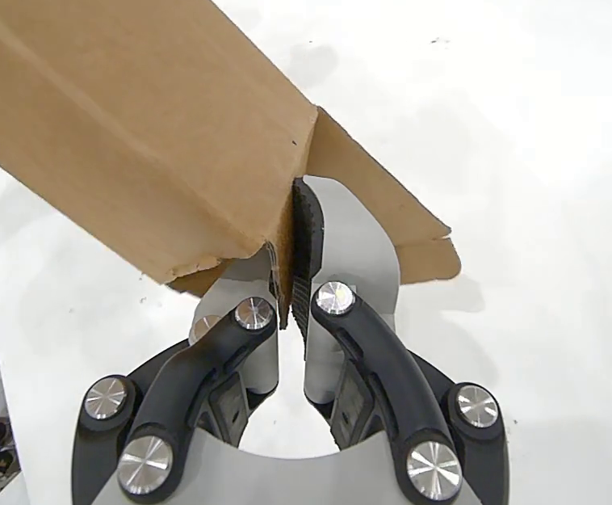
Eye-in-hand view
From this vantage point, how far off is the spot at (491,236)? Roughly 23.0 cm
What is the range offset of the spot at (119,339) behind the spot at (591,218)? Roughly 10.1 cm
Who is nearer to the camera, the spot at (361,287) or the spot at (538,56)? The spot at (361,287)
